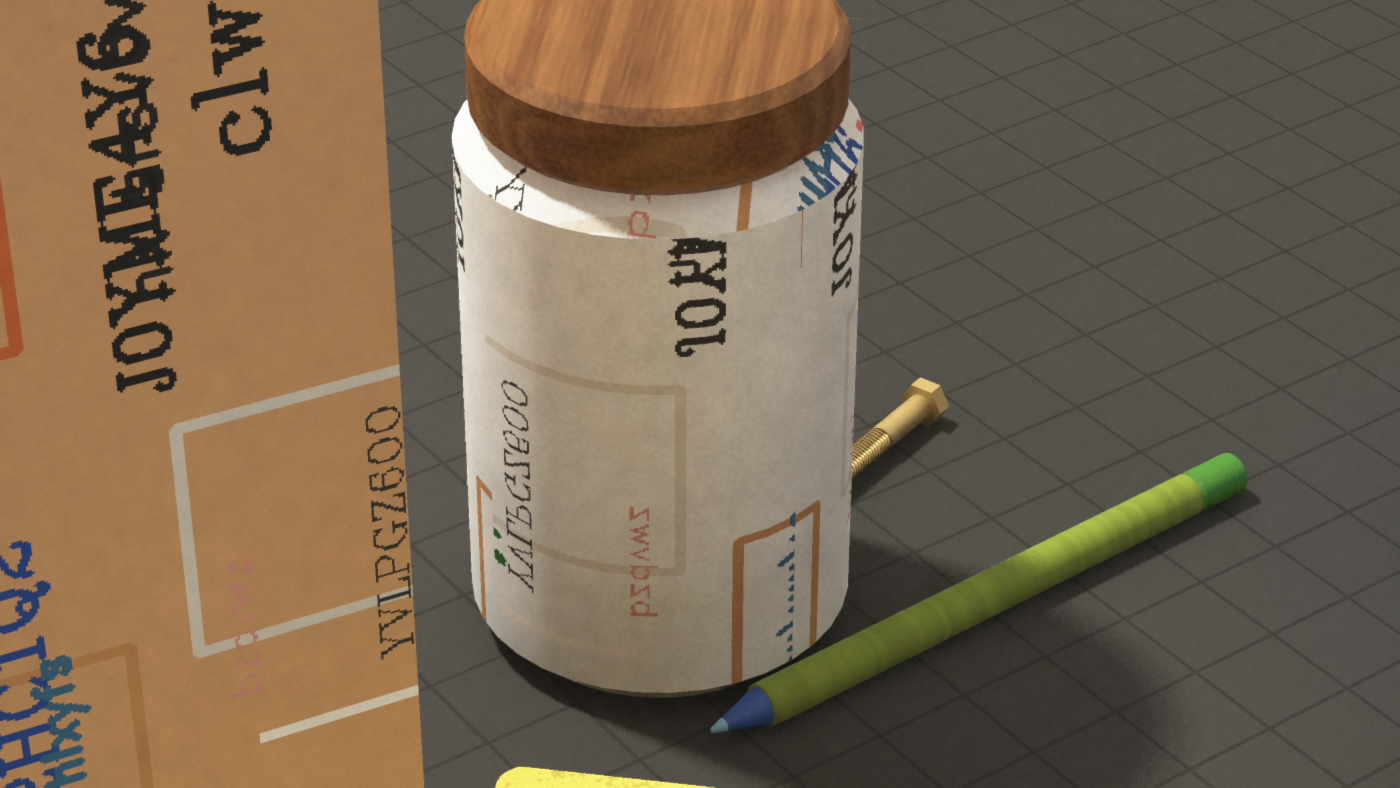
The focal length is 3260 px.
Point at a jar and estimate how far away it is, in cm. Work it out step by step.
Position in the image: (658, 332)
Edge pixels: (461, 349), (855, 349)
Size in the image = 855 - 461 = 394 px
True size ≈ 6.4 cm
Depth = focal length * true size / size in the image = 3260 * 6.4 / 394 = 53.0 cm
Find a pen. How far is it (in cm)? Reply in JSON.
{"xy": [983, 595], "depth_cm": 56.2}
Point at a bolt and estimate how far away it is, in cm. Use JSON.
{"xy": [900, 422], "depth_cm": 60.7}
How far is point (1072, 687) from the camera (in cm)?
55.2
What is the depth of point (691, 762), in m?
0.536
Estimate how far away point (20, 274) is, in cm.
35.5
